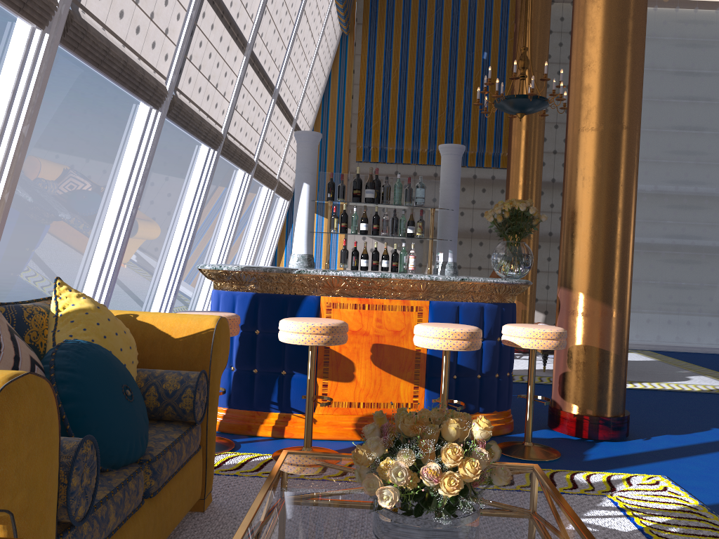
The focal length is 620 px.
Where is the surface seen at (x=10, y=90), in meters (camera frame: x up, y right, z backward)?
(0.90, -1.75, -3.01)

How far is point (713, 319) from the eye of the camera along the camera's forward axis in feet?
33.8

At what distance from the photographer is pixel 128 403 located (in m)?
1.98

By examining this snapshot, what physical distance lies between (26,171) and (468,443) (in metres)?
23.5

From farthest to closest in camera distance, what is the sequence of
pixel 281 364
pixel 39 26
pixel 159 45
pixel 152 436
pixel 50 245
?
1. pixel 50 245
2. pixel 159 45
3. pixel 281 364
4. pixel 39 26
5. pixel 152 436

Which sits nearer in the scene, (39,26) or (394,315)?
(39,26)

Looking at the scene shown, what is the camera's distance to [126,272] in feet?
80.2

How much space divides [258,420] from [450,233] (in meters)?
2.39

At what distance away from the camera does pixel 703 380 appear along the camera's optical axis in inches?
279

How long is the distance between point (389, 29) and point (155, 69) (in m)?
6.89

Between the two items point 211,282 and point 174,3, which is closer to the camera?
point 174,3

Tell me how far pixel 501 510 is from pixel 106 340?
272cm

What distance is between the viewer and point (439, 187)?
17.7 feet

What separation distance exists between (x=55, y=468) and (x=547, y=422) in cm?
392

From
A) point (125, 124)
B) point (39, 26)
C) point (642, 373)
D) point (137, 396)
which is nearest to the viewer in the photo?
point (137, 396)

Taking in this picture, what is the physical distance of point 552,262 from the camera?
1050 centimetres

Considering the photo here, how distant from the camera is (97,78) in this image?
2332 centimetres

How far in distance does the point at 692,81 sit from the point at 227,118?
808 centimetres

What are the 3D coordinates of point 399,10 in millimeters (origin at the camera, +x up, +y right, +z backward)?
(4423, 434, -10353)

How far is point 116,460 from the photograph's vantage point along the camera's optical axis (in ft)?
6.20

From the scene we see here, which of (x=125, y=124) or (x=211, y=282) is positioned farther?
(x=125, y=124)

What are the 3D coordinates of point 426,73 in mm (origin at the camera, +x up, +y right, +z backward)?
(3374, 891, -10358)

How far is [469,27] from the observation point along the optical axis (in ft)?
33.9
